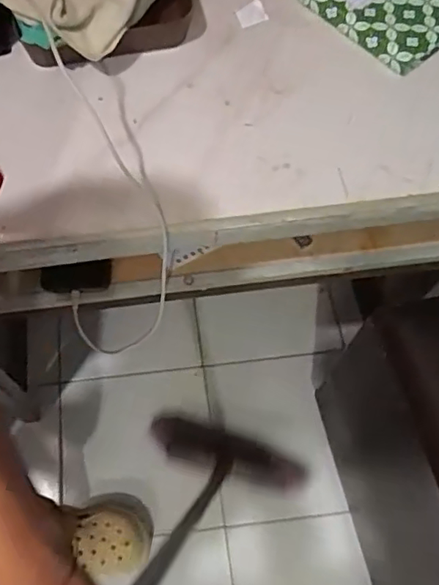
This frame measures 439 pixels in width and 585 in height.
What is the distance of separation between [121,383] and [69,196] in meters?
0.744

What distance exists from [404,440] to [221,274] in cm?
49.5

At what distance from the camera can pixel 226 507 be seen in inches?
44.68

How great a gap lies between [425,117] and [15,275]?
1.481ft

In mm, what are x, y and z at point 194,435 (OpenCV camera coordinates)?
(-54, 265, 1164)

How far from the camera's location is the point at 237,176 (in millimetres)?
539

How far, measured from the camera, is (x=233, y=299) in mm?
1236

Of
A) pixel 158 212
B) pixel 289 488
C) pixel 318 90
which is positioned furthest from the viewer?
pixel 289 488

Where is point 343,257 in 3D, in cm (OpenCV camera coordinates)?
(13.8, -4.5, 68.4)

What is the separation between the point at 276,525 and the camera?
115.3 cm

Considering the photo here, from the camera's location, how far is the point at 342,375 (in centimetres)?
105.3

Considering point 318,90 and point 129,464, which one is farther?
point 129,464

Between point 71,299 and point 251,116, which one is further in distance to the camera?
point 71,299

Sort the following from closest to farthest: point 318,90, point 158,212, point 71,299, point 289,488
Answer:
point 158,212 < point 318,90 < point 71,299 < point 289,488

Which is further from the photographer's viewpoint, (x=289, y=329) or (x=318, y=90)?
(x=289, y=329)

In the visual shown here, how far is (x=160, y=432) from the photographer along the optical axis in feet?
3.820

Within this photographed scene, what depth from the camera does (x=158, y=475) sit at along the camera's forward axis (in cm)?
112.6

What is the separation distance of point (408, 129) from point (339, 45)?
12.0cm

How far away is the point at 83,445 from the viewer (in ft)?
3.744

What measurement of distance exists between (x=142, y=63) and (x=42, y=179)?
0.560ft

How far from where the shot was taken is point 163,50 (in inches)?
23.43

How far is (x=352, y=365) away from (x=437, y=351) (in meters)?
0.317

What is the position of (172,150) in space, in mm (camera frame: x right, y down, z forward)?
(-46, -139, 547)
